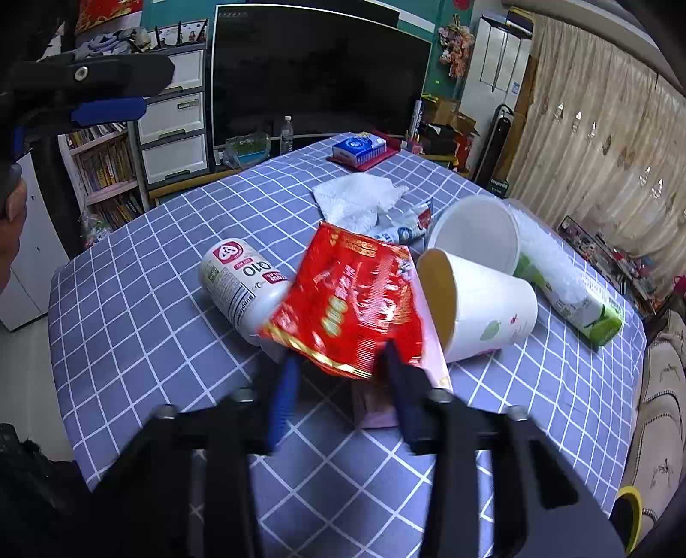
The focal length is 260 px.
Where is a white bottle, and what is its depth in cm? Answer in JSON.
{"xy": [246, 287], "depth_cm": 14.3}
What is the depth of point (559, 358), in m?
0.180
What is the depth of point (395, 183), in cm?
36.1
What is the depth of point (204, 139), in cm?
96.9
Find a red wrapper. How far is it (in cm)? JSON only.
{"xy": [348, 301], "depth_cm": 12.2}
